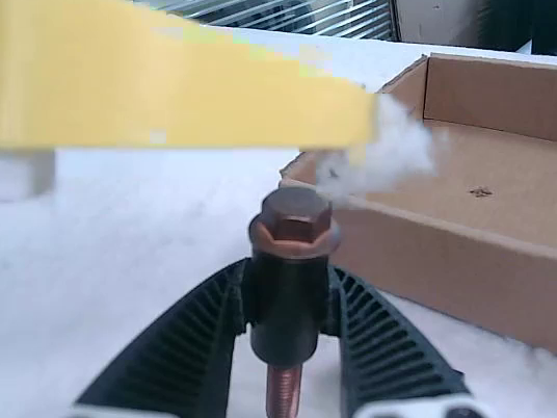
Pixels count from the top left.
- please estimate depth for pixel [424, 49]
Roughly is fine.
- 0.42 meters
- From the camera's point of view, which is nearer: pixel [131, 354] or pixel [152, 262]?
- pixel [131, 354]
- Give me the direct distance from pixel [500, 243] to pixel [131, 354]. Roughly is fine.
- 0.11 meters
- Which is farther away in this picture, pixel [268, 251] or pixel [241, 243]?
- pixel [241, 243]
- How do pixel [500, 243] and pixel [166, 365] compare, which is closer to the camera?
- pixel [166, 365]
